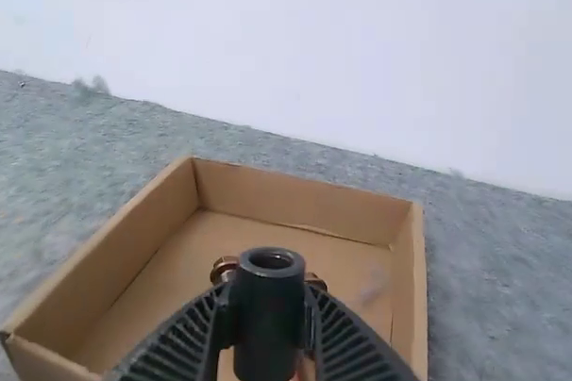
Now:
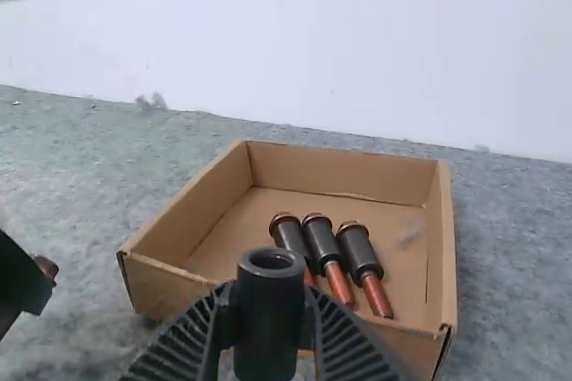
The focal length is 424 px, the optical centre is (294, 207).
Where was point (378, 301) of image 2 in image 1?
out of view
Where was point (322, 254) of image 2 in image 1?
hidden
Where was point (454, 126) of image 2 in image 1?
[428, 147]
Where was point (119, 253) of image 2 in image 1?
[2, 333]
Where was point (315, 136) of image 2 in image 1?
[277, 143]
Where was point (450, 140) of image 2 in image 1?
[423, 161]
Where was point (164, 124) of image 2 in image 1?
[104, 116]
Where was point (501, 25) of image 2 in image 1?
[490, 43]
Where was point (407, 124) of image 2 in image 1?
[378, 140]
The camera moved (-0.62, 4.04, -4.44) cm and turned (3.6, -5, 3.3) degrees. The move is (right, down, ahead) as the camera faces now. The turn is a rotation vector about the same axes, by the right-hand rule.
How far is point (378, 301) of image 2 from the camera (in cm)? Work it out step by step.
Match in image 1: out of view, so can't triangulate
Depth ≈ 22.1 cm
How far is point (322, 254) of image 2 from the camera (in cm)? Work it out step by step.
Match in image 1: hidden, so can't triangulate
Depth ≈ 24.6 cm
